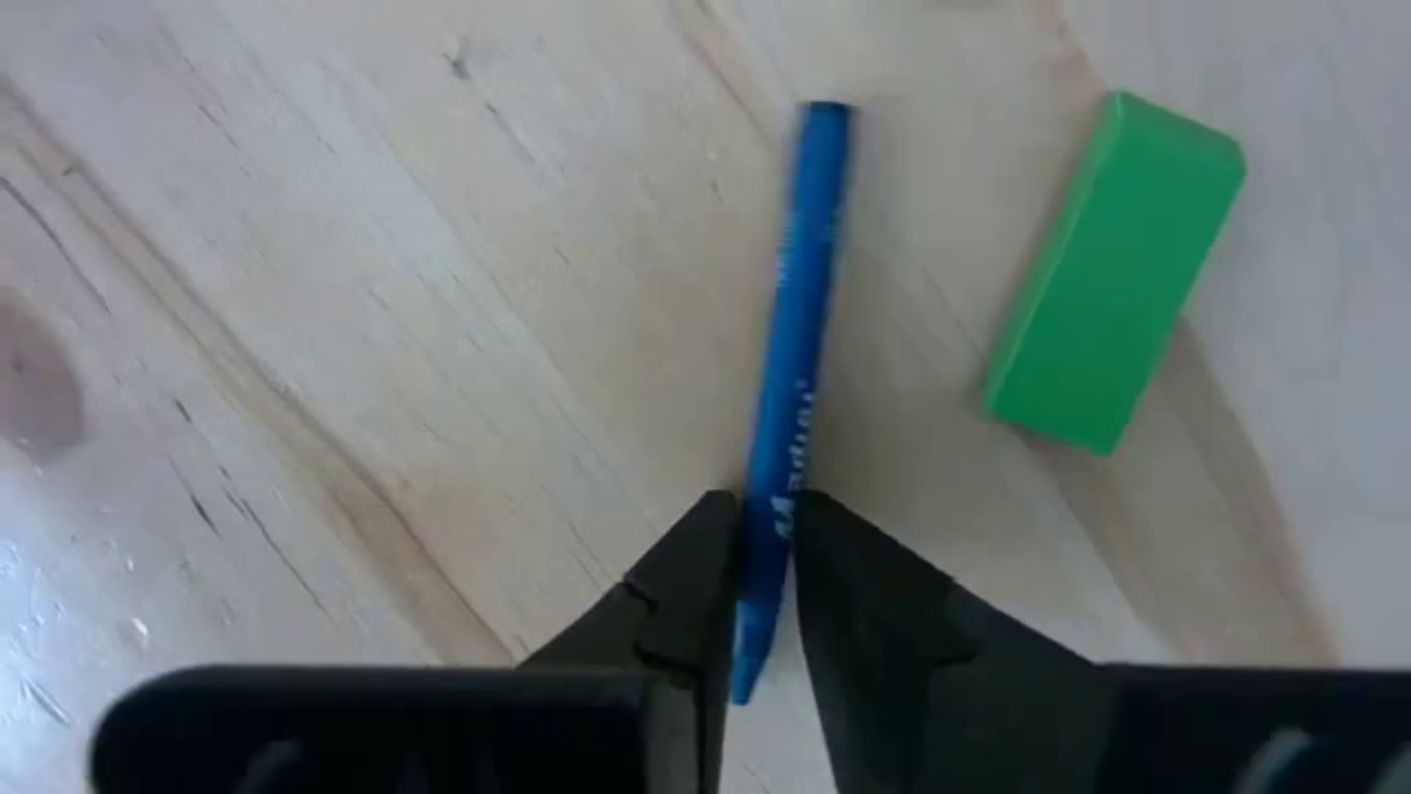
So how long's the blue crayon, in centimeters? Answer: 8 cm end to end.
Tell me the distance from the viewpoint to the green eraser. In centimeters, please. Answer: Its depth is about 10 cm.
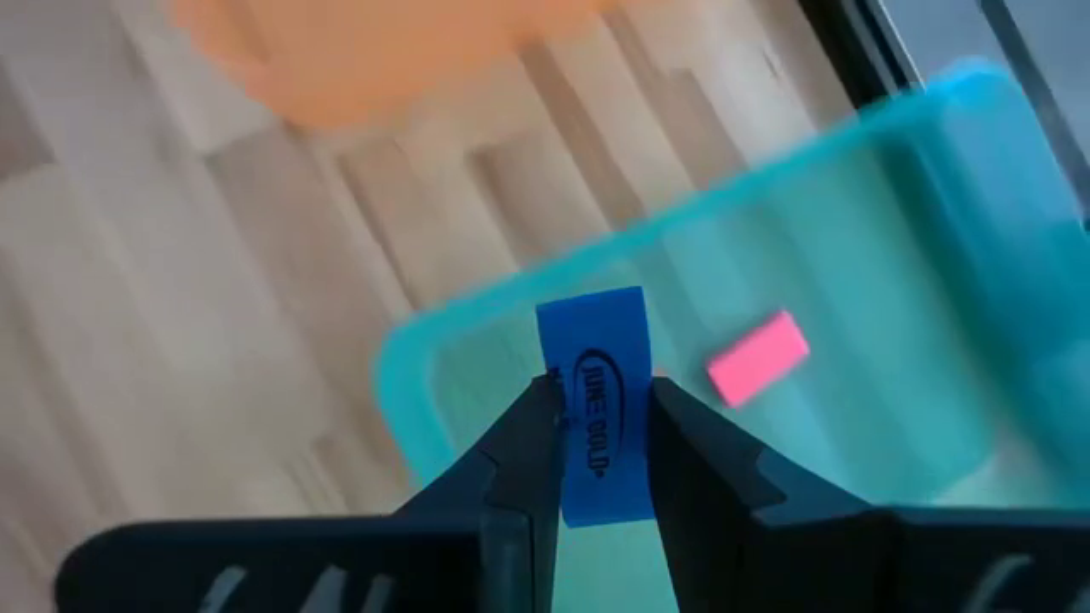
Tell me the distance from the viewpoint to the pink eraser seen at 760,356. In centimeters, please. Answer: Its depth is about 24 cm.
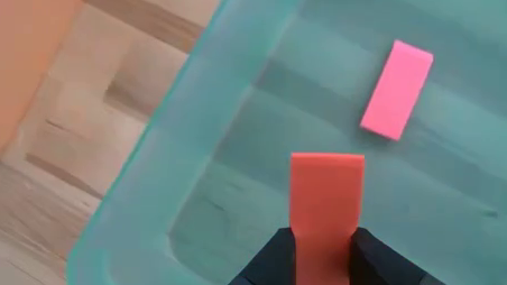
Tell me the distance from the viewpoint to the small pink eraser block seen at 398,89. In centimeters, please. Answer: Its depth is about 18 cm.
